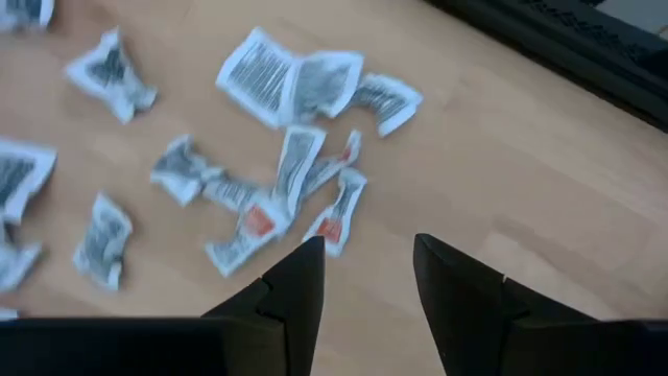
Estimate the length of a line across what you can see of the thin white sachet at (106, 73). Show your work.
True size ≈ 5.4 cm
Edges: (91, 50), (134, 115)
Size in pixels = √((134 − 91)² + (115 − 50)²) = 78 px
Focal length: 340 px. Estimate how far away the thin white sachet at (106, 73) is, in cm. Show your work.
Distance = focal length × true size ÷ size in pixels = 340 × 5.4 ÷ 78 = 23.5 cm
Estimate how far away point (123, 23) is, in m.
0.236
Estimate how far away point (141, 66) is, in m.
0.235
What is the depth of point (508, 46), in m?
0.241
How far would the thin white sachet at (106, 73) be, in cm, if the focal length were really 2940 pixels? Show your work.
Distance = focal length × true size ÷ size in pixels = 2940 × 5.4 ÷ 78 = 203.5 cm
